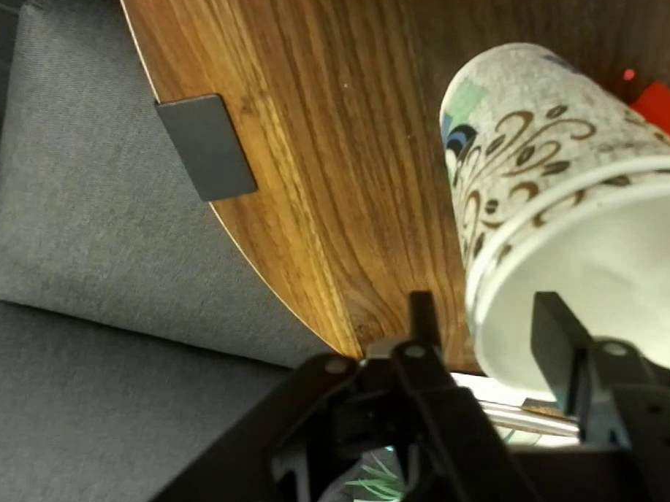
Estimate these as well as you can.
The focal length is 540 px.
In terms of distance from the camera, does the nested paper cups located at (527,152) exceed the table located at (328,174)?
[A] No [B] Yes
A
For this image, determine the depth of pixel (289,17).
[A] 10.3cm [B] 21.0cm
B
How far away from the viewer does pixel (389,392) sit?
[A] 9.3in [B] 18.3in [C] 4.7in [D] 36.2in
C
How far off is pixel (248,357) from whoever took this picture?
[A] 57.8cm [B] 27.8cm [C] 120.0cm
C
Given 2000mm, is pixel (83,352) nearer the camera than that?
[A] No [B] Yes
B
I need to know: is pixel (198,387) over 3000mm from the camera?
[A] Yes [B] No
B
